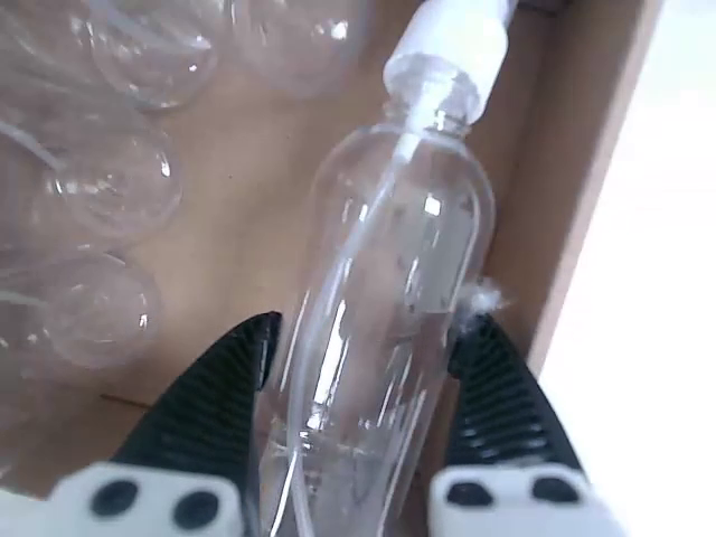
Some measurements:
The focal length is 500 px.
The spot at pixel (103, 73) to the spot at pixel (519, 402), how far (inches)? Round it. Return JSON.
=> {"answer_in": 6}
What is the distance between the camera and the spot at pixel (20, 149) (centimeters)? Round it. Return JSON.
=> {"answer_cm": 16}
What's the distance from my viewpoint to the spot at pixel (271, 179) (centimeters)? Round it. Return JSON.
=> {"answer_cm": 17}
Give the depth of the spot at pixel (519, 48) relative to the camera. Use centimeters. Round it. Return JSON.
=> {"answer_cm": 16}
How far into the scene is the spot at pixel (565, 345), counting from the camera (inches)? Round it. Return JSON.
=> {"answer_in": 7}
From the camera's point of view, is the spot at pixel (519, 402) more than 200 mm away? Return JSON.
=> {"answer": false}
